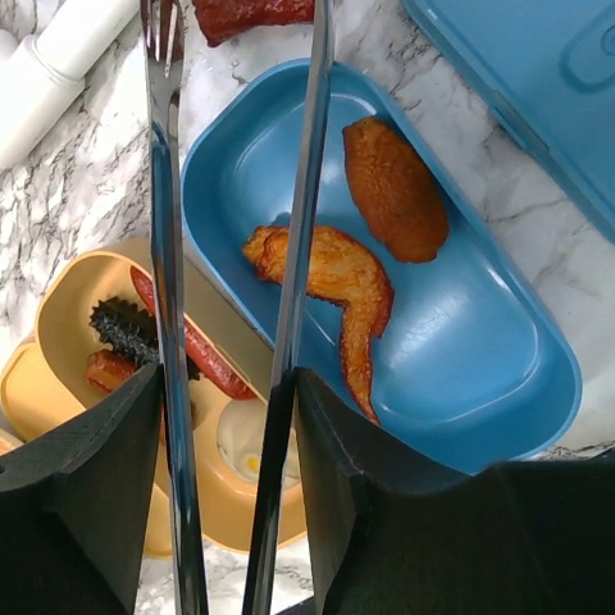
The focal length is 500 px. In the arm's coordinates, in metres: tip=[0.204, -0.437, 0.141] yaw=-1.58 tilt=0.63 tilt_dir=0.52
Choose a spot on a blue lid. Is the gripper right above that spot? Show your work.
Blue lid: pixel (564, 71)
Spot straight below the gripper: (309, 287)
Error right in the picture: about 0.092 m
Error up in the picture: about 0.091 m
Picture right, in the arm's axes = (cos(yaw), sin(yaw)) = (cos(-1.58), sin(-1.58)) = (-0.009, -1.000)
Picture up, in the arm's axes = (-sin(yaw), cos(yaw)) = (1.000, -0.009)
Move = error right * picture right + error up * picture up = 0.092 * (-0.009, -1.000) + 0.091 * (1.000, -0.009) = (0.090, -0.093) m
Target = tip + move = (0.204, -0.437) + (0.090, -0.093) = (0.294, -0.530) m
Distance to move = sqrt(0.090^2 + (-0.093)^2) = 0.129 m
Lined up (within 0.02 m)? 0.129 >= 0.02, so no
